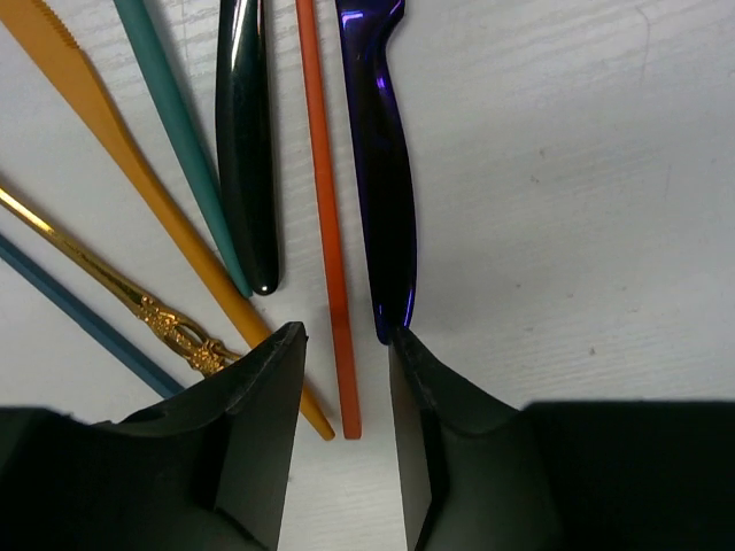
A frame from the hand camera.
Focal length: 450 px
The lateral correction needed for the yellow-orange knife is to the left.
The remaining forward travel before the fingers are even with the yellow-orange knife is 5.6 cm.
